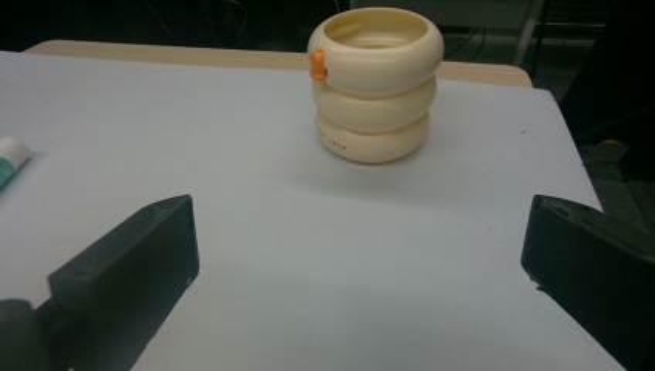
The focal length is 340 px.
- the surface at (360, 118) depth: 24.5 centimetres
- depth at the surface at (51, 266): 23.6 centimetres
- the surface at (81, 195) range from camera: 28.9 centimetres
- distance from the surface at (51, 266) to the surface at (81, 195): 7.4 centimetres
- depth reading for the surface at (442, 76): 43.6 centimetres
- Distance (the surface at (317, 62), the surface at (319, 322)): 17.0 centimetres
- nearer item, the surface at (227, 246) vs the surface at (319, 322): The surface at (319, 322)
